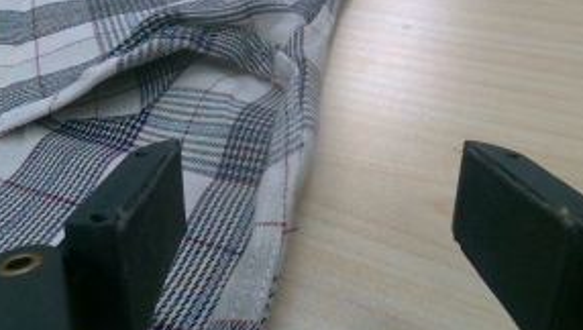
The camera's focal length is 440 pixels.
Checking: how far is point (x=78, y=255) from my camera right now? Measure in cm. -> 6.8 cm.
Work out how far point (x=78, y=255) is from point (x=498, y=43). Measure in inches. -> 8.6 in.
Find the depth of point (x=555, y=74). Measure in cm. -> 20.5 cm.
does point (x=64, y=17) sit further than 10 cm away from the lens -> Yes.
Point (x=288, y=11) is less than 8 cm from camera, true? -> No.
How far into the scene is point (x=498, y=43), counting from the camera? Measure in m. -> 0.222 m.
